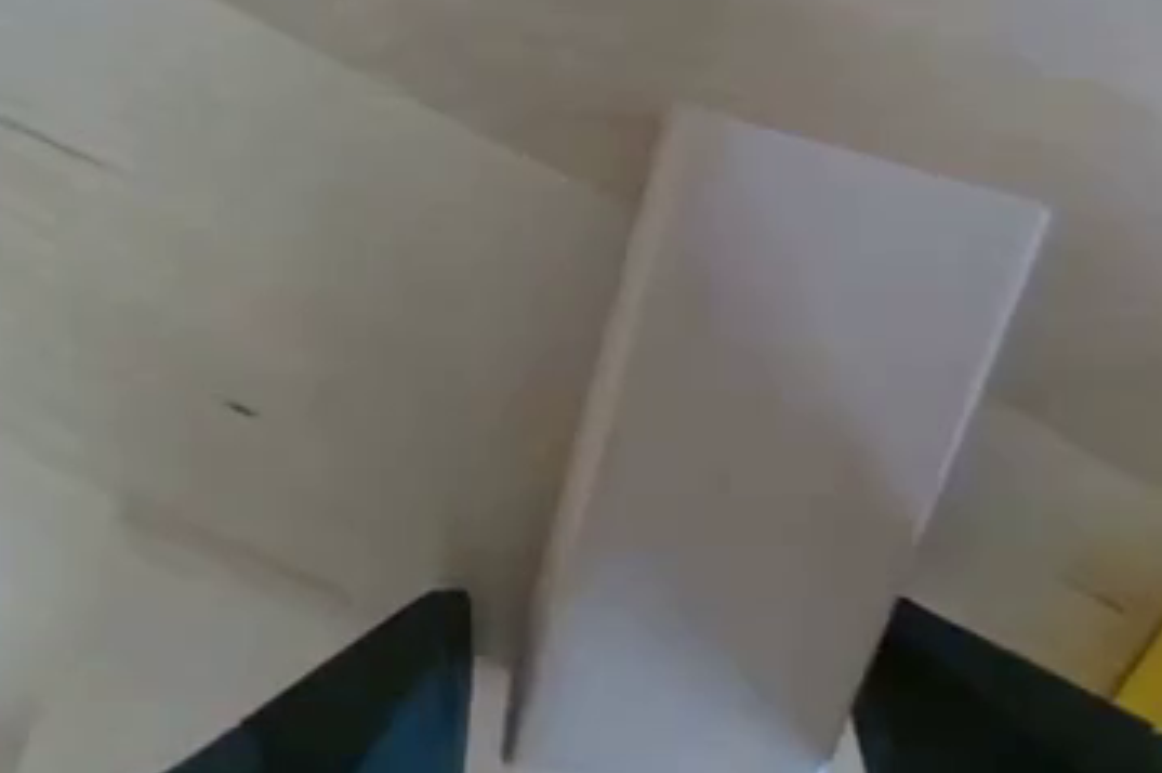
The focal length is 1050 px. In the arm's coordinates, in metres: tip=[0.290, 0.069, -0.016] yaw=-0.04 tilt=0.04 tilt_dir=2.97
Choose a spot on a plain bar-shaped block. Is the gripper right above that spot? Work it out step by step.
Plain bar-shaped block: at (787, 472)
Going straight down, the gripper lands at: (671, 623)
Offset right in the image ≈ 0.008 m
Offset up in the image ≈ 0.023 m
Image right, in the arm's axes = (cos(yaw), sin(yaw)) = (cos(-0.04), sin(-0.04)) = (0.999, -0.040)
Image up, in the arm's axes = (-sin(yaw), cos(yaw)) = (0.040, 0.999)
Move = offset right × image right + offset up × image up = 0.008 × (0.999, -0.040) + 0.023 × (0.040, 0.999) = (0.009, 0.023) m
Target = tip + move = (0.290, 0.069) + (0.009, 0.023) = (0.299, 0.092) m
Length of the move = √(0.009² + 0.023²) = 0.025 m
Lined up (within 0.02 m)? 0.025 ≥ 0.02, so no
